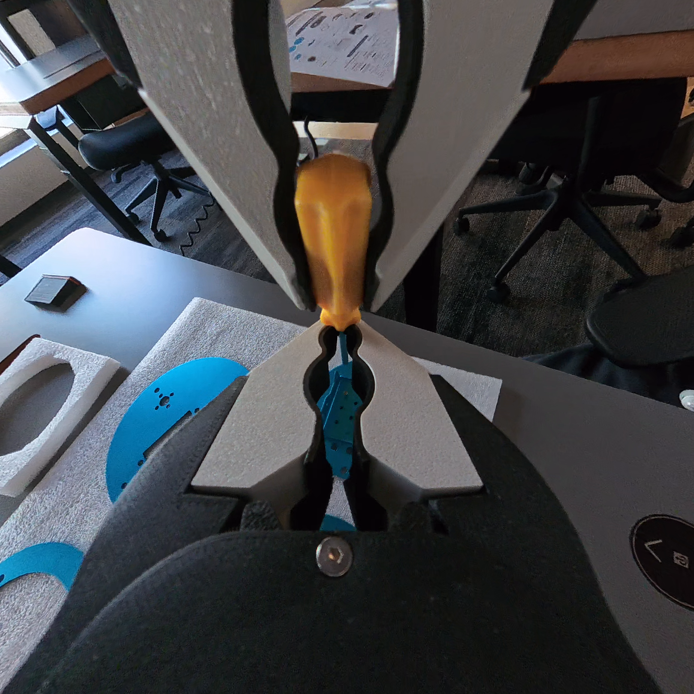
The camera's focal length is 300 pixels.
The spot at 578,486 has a depth from the camera of 16 cm.
In terms of distance to the camera, between the spot at 204,501 and the spot at 105,133 the larger belongs to the spot at 105,133.
Subtracting the depth of the spot at 15,403 from that of the spot at 314,68 gives 12 cm.
From the lens, the spot at 318,127 is about 210 cm away.
The real-world distance between the spot at 15,403 and the spot at 318,127 is approximately 241 cm.
